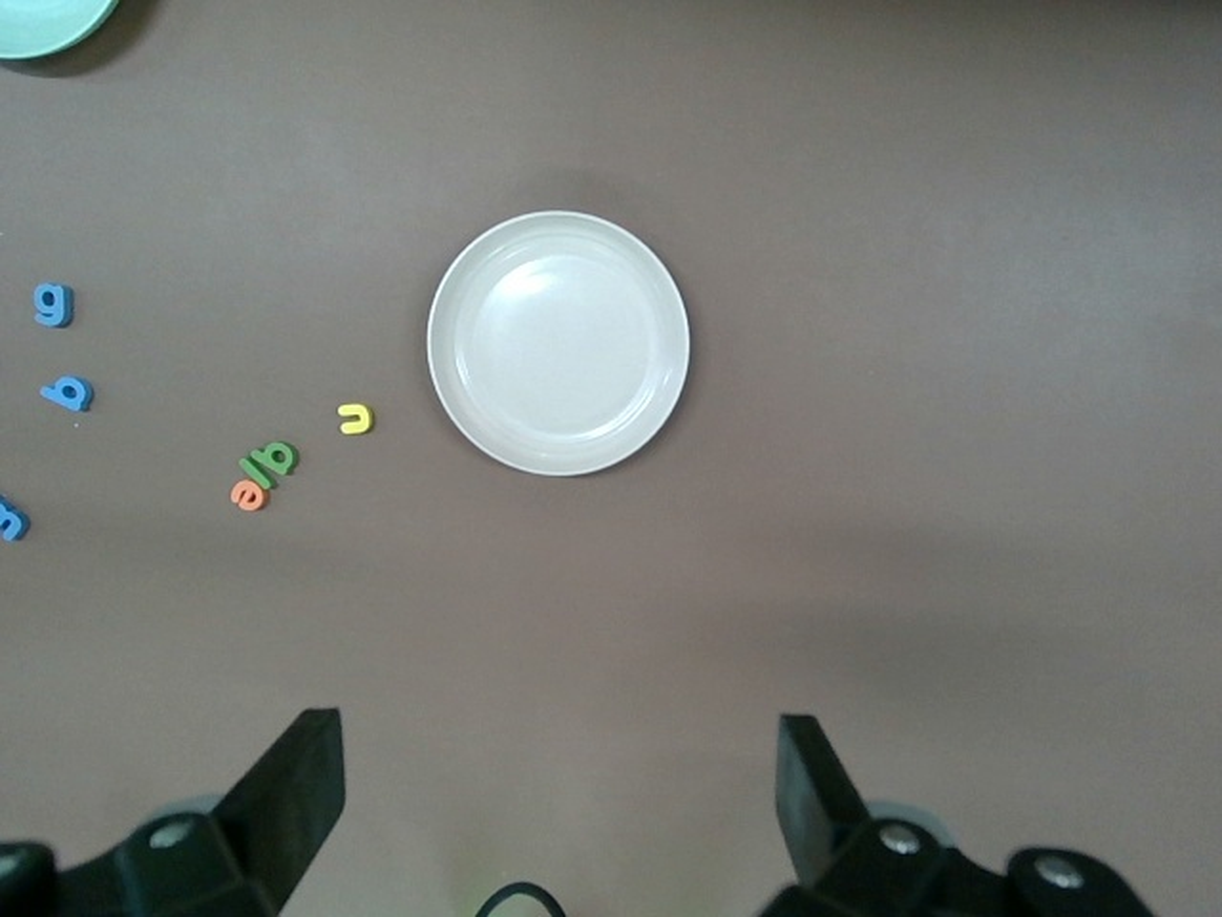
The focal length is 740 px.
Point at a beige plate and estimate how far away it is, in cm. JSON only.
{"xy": [560, 342], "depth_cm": 57.9}
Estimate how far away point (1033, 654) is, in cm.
62.1
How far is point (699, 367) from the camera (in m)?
0.58
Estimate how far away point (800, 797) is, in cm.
12.9
